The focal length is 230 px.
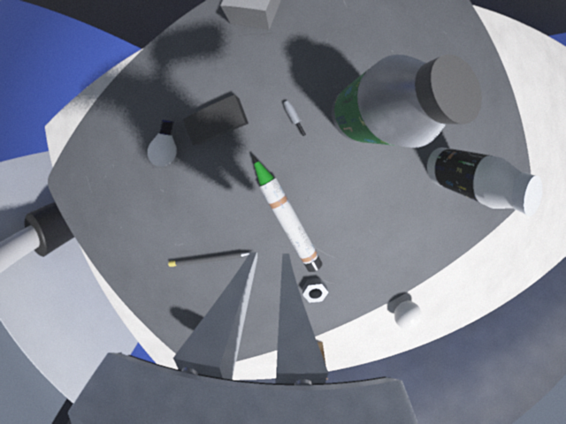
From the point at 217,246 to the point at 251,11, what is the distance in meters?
0.242

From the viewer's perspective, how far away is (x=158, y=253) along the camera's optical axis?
25.6 cm

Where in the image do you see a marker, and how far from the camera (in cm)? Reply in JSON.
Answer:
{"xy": [287, 217], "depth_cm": 21.7}

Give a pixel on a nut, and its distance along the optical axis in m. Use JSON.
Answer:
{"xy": [316, 294], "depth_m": 0.261}

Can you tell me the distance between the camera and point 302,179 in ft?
0.733

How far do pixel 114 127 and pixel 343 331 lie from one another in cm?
40.7

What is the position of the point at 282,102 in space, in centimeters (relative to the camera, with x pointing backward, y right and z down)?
(-20.0, 0.0, -10.5)

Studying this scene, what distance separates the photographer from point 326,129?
8.14 inches

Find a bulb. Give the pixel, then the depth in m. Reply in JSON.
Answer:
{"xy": [163, 146], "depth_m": 0.189}

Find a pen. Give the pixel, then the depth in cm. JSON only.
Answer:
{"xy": [208, 259], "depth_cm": 24.8}

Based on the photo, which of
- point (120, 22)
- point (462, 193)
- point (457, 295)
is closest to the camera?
point (462, 193)

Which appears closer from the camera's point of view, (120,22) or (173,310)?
(173,310)

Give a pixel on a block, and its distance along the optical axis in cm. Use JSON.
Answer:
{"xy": [216, 120], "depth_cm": 18.8}

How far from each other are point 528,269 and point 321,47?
0.556 meters

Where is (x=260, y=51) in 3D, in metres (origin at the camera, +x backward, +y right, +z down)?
(-0.183, -0.022, -0.156)

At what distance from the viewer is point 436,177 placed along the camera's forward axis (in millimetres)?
200

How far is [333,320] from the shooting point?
0.282 meters

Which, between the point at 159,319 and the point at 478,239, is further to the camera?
the point at 159,319

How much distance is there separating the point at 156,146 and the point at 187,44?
115mm

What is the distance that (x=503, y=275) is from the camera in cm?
26.3

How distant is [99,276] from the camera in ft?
0.912

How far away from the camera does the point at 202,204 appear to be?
0.768 feet

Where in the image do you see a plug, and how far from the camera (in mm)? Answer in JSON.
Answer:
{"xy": [294, 116], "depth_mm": 196}
